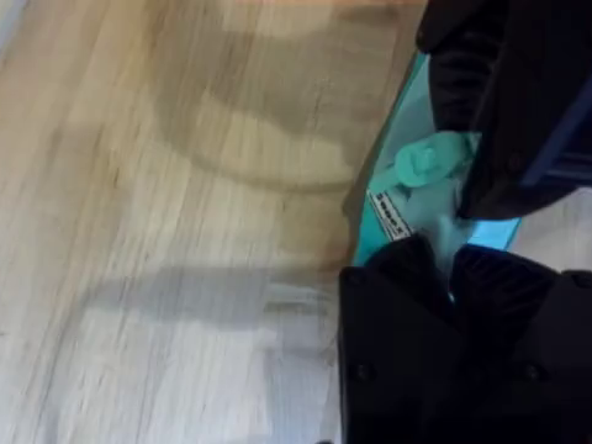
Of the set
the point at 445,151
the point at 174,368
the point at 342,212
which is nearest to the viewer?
the point at 445,151

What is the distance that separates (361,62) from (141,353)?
0.224 m

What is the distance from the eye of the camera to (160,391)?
24.7cm

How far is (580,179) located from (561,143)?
0.017 m

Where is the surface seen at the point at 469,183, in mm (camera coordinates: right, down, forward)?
(67, -15, 168)

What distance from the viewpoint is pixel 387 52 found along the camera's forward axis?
0.988 feet

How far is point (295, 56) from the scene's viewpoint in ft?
0.972

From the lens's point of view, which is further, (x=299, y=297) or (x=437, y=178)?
(x=299, y=297)

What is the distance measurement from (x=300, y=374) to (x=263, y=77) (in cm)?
18.4

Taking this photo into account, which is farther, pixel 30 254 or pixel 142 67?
pixel 142 67

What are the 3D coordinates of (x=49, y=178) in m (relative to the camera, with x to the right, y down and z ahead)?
(-0.140, -0.025, 0.269)

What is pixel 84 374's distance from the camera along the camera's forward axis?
24.7 cm

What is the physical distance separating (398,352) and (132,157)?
20.8cm

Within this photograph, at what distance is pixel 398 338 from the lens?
0.435 feet

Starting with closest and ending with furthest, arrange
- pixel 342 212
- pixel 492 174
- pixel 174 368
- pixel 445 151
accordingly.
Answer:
pixel 492 174 → pixel 445 151 → pixel 174 368 → pixel 342 212

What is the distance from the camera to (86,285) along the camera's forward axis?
257 millimetres

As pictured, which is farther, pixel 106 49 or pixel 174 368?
pixel 106 49

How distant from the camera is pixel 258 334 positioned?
0.842 ft

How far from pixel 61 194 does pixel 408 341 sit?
0.222 metres

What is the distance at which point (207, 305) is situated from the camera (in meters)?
0.258

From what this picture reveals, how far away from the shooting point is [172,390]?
0.813ft

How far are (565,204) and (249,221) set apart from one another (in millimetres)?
207

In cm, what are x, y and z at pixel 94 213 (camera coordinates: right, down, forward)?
(-11.4, -0.5, 26.6)
